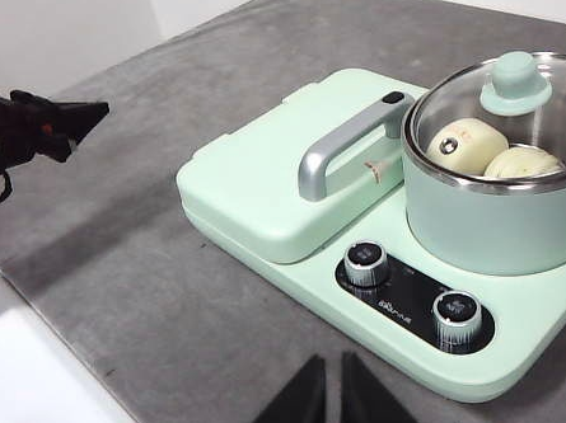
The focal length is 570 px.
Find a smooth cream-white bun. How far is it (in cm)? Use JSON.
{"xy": [463, 147], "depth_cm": 44.4}
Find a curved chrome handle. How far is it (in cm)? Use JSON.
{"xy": [387, 111], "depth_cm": 49.4}
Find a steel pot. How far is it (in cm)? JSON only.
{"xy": [489, 225], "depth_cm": 40.2}
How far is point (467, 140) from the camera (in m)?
0.446
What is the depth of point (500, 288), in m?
0.422
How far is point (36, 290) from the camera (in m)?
0.573
